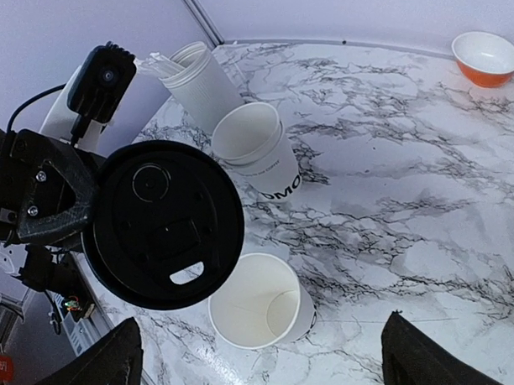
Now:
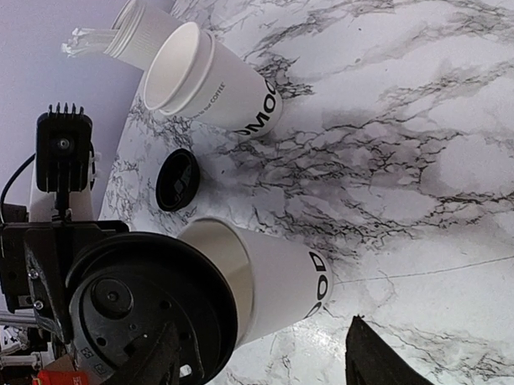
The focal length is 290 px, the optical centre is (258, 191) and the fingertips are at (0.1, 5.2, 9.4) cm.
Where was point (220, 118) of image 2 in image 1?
[264, 183]
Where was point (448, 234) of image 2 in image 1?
[403, 300]
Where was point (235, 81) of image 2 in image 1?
[285, 161]
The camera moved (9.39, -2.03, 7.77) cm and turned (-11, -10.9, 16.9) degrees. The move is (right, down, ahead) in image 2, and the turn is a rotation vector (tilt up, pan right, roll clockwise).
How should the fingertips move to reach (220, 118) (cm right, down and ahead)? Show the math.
Match in image 1: (264, 183)
Lens distortion: small
Without the rotation = (264, 183) rotated by (11, 10.9, -16.9) degrees = (309, 116)
Parallax in x = 309 - 220 = 89 px
Pixels from centre = 309 - 258 = 51 px
Depth = (focal length · move right - pixels from centre · move ahead) / parallax = (290 · 9.39 - 51 · 7.77) / 89 = (2723.1 - 396.27) / 89 = 2326.83 / 89 = 26.1 cm
Right of the camera ≈ -3.6 cm
Down from the camera ≈ -6.7 cm
Offset = (right, down, depth) - fingertips = (-3.6, -6.7, 26.1) - (0.1, 5.2, 9.4) = (-3.7, -11.9, 16.7) cm
Between the fingers? no
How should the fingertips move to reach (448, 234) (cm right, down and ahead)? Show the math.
Match in image 1: (403, 300)
Lens distortion: too large to triangulate
Depth by eye ≈ 17.1 cm
Right of the camera ≈ 13.2 cm
Down from the camera ≈ 3.0 cm
Offset = (right, down, depth) - fingertips = (13.2, 3.0, 17.1) - (0.1, 5.2, 9.4) = (13.1, -2.2, 7.7) cm
Between the fingers? no
